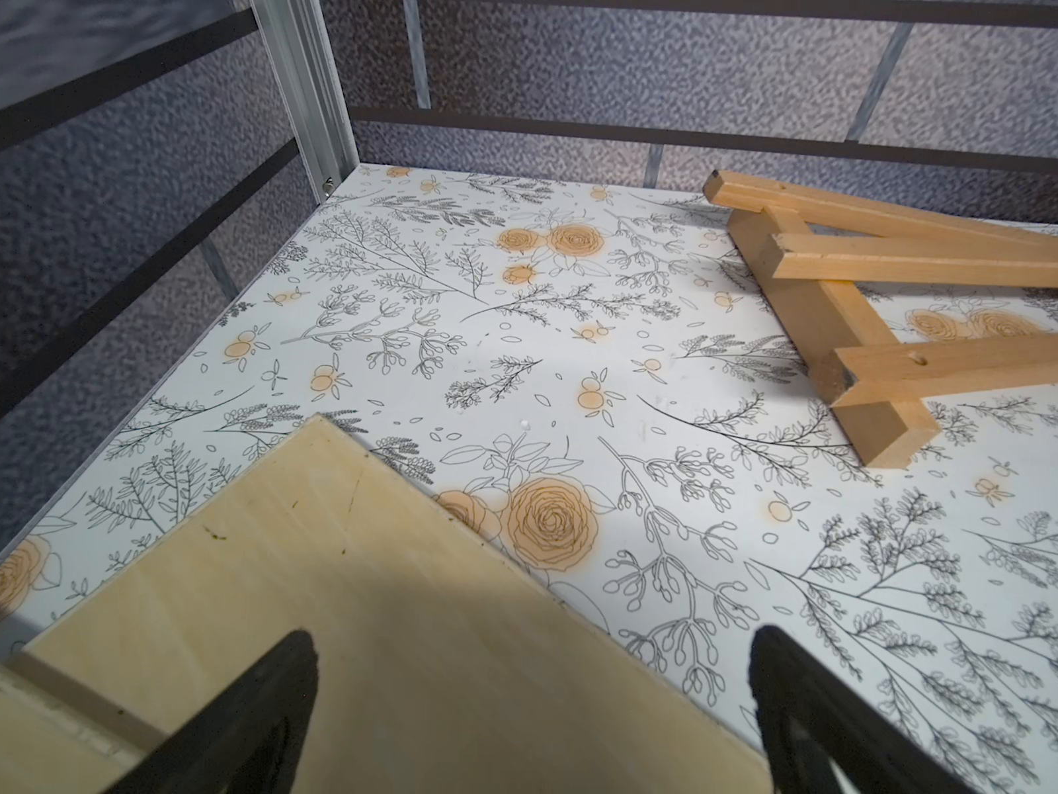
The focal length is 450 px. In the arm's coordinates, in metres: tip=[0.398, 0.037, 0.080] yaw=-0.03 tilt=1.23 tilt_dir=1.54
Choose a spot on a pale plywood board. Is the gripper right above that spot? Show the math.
Pale plywood board: at (475, 693)
Spot straight below the gripper: (528, 707)
Offset right in the picture ~ -0.017 m
Offset up in the picture ~ 0.003 m
Picture right, in the arm's axes = (cos(yaw), sin(yaw)) = (cos(-0.03), sin(-0.03)) = (1.000, -0.030)
Picture up, in the arm's axes = (-sin(yaw), cos(yaw)) = (0.030, 1.000)
Move = offset right * picture right + offset up * picture up = -0.017 * (1.000, -0.030) + 0.003 * (0.030, 1.000) = (-0.017, 0.004) m
Target = tip + move = (0.398, 0.037) + (-0.017, 0.004) = (0.381, 0.041) m
Length of the move = sqrt((-0.017)**2 + 0.004**2) = 0.017 m
Lined up (within 0.02 m)? 0.017 < 0.02, so yes
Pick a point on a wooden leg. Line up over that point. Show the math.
Wooden leg: at (827, 315)
Spot straight below the gripper: (528, 707)
Offset right in the picture ~ 0.151 m
Offset up in the picture ~ 0.154 m
Picture right, in the arm's axes = (cos(yaw), sin(yaw)) = (cos(-0.03), sin(-0.03)) = (1.000, -0.030)
Picture up, in the arm's axes = (-sin(yaw), cos(yaw)) = (0.030, 1.000)
Move = offset right * picture right + offset up * picture up = 0.151 * (1.000, -0.030) + 0.154 * (0.030, 1.000) = (0.156, 0.149) m
Target = tip + move = (0.398, 0.037) + (0.156, 0.149) = (0.554, 0.186) m
Length of the move = sqrt(0.156**2 + 0.149**2) = 0.216 m
Lined up before the move (within 0.02 m)? 0.216 >= 0.02, so no
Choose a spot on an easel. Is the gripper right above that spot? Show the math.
Easel: at (875, 376)
Spot straight below the gripper: (528, 707)
Offset right in the picture ~ 0.137 m
Offset up in the picture ~ 0.097 m
Picture right, in the arm's axes = (cos(yaw), sin(yaw)) = (cos(-0.03), sin(-0.03)) = (1.000, -0.030)
Picture up, in the arm's axes = (-sin(yaw), cos(yaw)) = (0.030, 1.000)
Move = offset right * picture right + offset up * picture up = 0.137 * (1.000, -0.030) + 0.097 * (0.030, 1.000) = (0.140, 0.093) m
Target = tip + move = (0.398, 0.037) + (0.140, 0.093) = (0.538, 0.130) m
Length of the move = sqrt(0.140**2 + 0.093**2) = 0.168 m
Lined up (within 0.02 m)? 0.168 >= 0.02, so no
